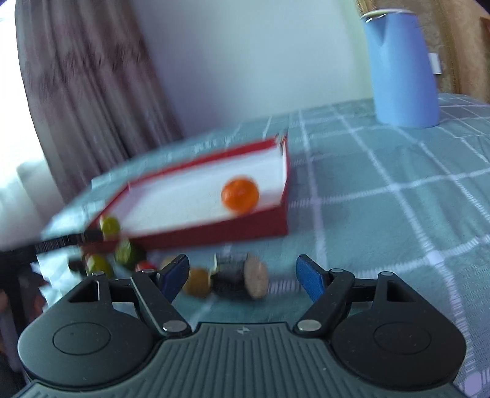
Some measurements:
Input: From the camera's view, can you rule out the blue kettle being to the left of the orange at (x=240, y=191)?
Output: yes
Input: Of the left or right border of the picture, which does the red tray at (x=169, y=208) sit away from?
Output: right
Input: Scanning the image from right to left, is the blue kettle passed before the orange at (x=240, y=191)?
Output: yes
